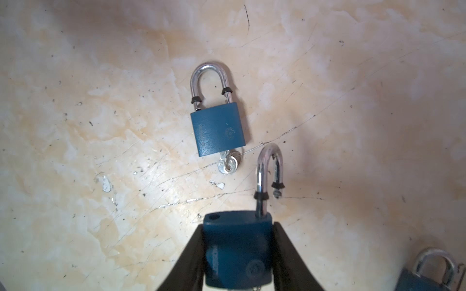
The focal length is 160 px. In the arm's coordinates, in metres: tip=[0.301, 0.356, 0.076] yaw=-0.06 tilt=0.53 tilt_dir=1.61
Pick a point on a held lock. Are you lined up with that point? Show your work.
Held lock: at (237, 251)
Where the gripper would land: (234, 235)
Error right in the picture ≈ 0.002 m
Error up in the picture ≈ -0.003 m
Picture right, in the arm's axes = (cos(yaw), sin(yaw)) = (cos(-0.06), sin(-0.06)) = (0.998, -0.060)
Picture up, in the arm's axes = (-sin(yaw), cos(yaw)) = (0.060, 0.998)
Move = error right × picture right + error up × picture up = 0.002 × (0.998, -0.060) + (-0.003) × (0.060, 0.998) = (0.002, -0.003) m
Goal = tip + move = (0.301, 0.356) + (0.002, -0.003) = (0.303, 0.353) m
Distance to move = √(0.002² + (-0.003)²) = 0.004 m
Lined up (within 0.02 m)? 0.004 < 0.02, so yes
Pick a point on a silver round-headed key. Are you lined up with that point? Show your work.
Silver round-headed key: at (228, 163)
Where the gripper would land: (234, 235)
Error right in the picture ≈ -0.008 m
Error up in the picture ≈ 0.036 m
Picture right, in the arm's axes = (cos(yaw), sin(yaw)) = (cos(-0.06), sin(-0.06)) = (0.998, -0.060)
Picture up, in the arm's axes = (-sin(yaw), cos(yaw)) = (0.060, 0.998)
Move = error right × picture right + error up × picture up = -0.008 × (0.998, -0.060) + 0.036 × (0.060, 0.998) = (-0.006, 0.036) m
Goal = tip + move = (0.301, 0.356) + (-0.006, 0.036) = (0.295, 0.392) m
Distance to move = √((-0.006)² + 0.036²) = 0.036 m
Lined up (within 0.02 m)? 0.036 ≥ 0.02, so no
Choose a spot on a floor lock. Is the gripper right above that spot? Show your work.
Floor lock: at (218, 131)
Where the gripper would land: (234, 235)
Error right in the picture ≈ -0.017 m
Error up in the picture ≈ 0.062 m
Picture right, in the arm's axes = (cos(yaw), sin(yaw)) = (cos(-0.06), sin(-0.06)) = (0.998, -0.060)
Picture up, in the arm's axes = (-sin(yaw), cos(yaw)) = (0.060, 0.998)
Move = error right × picture right + error up × picture up = -0.017 × (0.998, -0.060) + 0.062 × (0.060, 0.998) = (-0.013, 0.063) m
Goal = tip + move = (0.301, 0.356) + (-0.013, 0.063) = (0.288, 0.419) m
Distance to move = √((-0.013)² + 0.063²) = 0.064 m
Lined up (within 0.02 m)? 0.064 ≥ 0.02, so no
